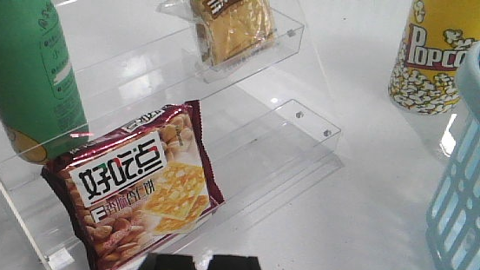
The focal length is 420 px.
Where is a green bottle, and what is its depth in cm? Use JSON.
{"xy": [24, 75], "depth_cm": 30.0}
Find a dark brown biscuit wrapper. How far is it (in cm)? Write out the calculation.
Position in the image: (138, 187)
Edge pixels: (71, 221), (207, 155)
Size in the image = sqrt((207 - 71)^2 + (221 - 155)^2) = 151 px
Real size: about 13.8 cm
Depth = focal length * real size / size in the image = 420 * 13.8 / 151 = 38.4 cm
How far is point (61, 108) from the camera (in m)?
0.332
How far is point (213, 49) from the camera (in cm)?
41.9
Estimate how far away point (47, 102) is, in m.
0.321
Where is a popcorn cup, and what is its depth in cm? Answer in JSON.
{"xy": [431, 53], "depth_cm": 49.4}
